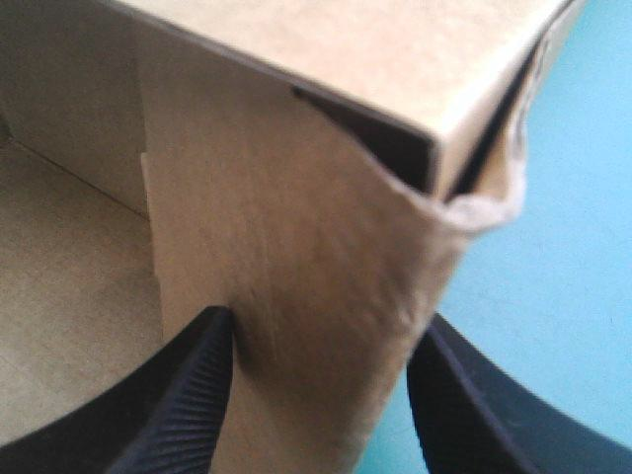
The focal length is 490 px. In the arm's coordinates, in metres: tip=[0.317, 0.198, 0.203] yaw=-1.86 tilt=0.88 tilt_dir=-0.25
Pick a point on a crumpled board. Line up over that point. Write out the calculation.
Crumpled board: pixel (316, 295)
Where the gripper would land: (320, 342)
Error right in the picture ≈ 0.000 m
Error up in the picture ≈ 0.000 m
Picture right, in the arm's axes = (cos(yaw), sin(yaw)) = (cos(-1.86), sin(-1.86)) = (-0.285, -0.958)
Picture up, in the arm's axes = (-sin(yaw), cos(yaw)) = (0.958, -0.285)
Move = error right · picture right + error up · picture up = 0.000 · (-0.285, -0.958) + 0.000 · (0.958, -0.285) = (0.000, 0.000) m
Goal = tip + move = (0.317, 0.198) + (0.000, 0.000) = (0.317, 0.198) m
Length of the move = √(0.000² + 0.000²) = 0.000 m
Lined up to begin with (within 0.02 m)? 0.000 < 0.02, so yes
